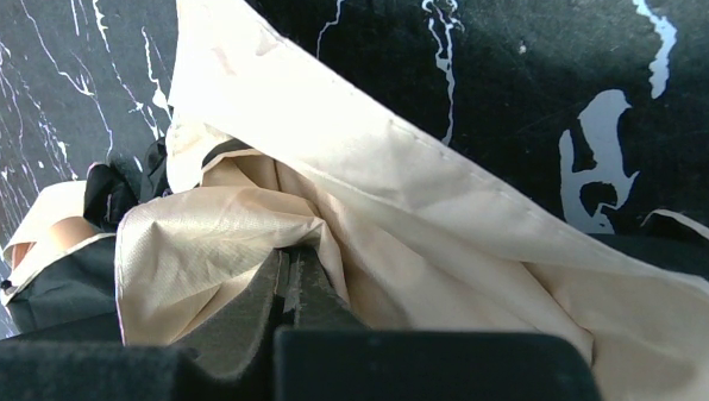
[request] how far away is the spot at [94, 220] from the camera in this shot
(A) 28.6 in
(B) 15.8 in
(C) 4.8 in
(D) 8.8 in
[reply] D
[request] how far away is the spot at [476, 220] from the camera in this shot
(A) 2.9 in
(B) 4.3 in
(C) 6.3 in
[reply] B
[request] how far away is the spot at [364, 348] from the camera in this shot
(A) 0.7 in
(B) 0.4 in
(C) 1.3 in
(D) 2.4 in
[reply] C
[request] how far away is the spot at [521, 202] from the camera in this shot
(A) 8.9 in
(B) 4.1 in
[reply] B
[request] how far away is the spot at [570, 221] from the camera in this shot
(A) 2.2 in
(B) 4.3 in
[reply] B
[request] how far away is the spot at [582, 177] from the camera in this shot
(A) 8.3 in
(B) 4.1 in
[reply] B
